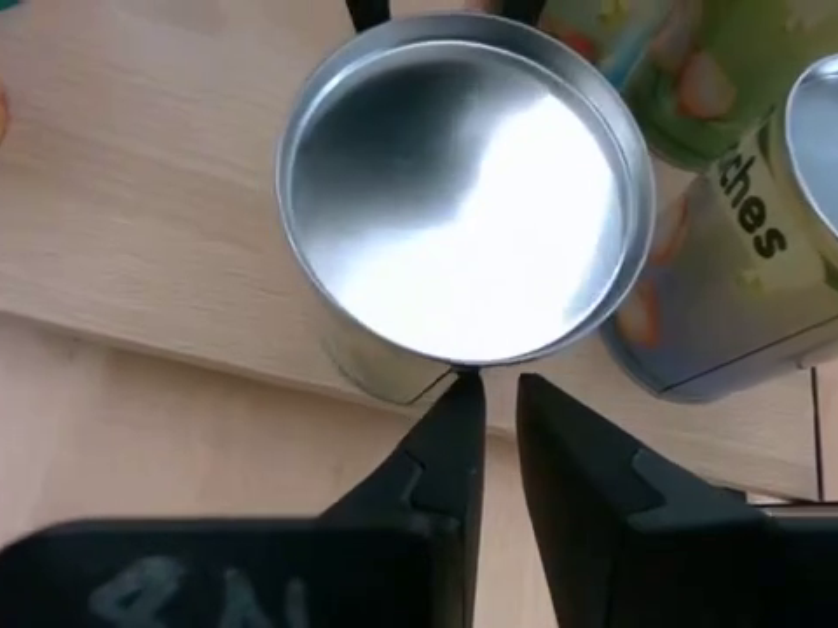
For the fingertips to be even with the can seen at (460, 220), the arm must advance 0.2 in.
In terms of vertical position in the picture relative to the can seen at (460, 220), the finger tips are further down.
